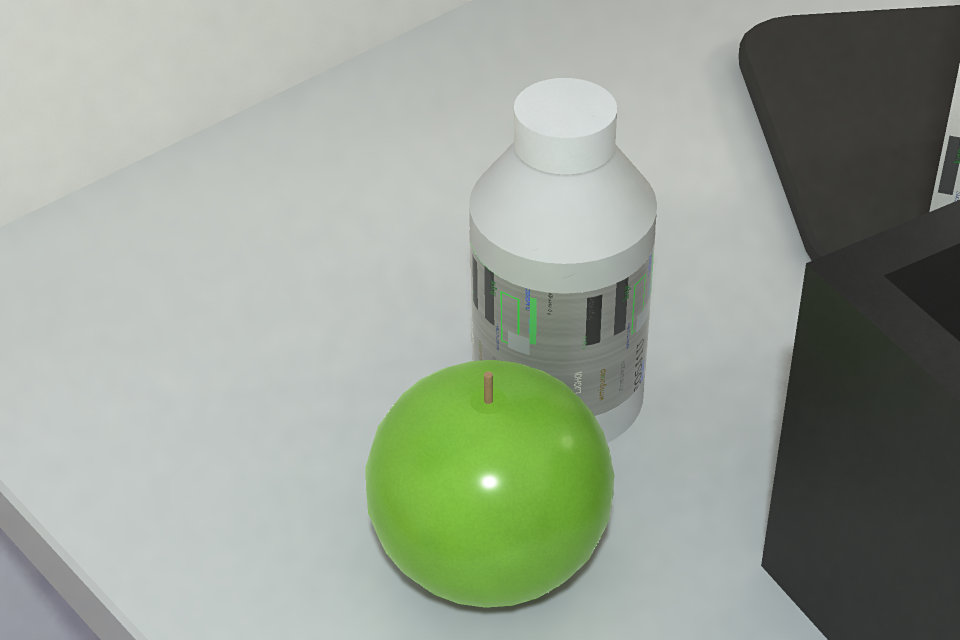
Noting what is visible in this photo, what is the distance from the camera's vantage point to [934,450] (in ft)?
1.41

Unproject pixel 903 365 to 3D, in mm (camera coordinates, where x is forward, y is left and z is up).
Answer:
(427, -103, -11)

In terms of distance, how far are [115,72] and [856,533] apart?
1.095ft

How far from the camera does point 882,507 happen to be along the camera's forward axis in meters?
0.46

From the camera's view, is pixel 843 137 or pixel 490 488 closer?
pixel 490 488

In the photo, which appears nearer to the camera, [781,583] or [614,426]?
[781,583]

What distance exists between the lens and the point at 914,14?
737 mm

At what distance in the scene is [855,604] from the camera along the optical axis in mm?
488

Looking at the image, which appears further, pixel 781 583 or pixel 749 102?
pixel 749 102

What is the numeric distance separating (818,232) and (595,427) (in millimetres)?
169

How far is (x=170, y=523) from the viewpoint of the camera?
0.55 metres

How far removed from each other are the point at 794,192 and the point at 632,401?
0.13 metres

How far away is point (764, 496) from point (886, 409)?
11.6cm

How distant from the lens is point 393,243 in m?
0.65

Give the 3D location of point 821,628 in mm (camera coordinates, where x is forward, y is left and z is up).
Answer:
(511, -99, -90)

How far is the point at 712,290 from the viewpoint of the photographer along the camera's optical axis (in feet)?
2.05

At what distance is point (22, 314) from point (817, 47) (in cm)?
33.5

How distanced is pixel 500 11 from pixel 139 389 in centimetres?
26.3

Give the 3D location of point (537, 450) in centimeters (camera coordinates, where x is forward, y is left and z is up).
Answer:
(48.1, -1.6, -3.6)

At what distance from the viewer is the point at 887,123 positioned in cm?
68.0

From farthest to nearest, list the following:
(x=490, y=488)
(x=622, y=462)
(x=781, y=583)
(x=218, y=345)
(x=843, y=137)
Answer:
(x=843, y=137) > (x=218, y=345) > (x=622, y=462) > (x=781, y=583) > (x=490, y=488)

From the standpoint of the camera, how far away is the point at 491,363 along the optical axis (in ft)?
1.66

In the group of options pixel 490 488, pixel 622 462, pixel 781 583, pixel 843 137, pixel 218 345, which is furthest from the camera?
pixel 843 137
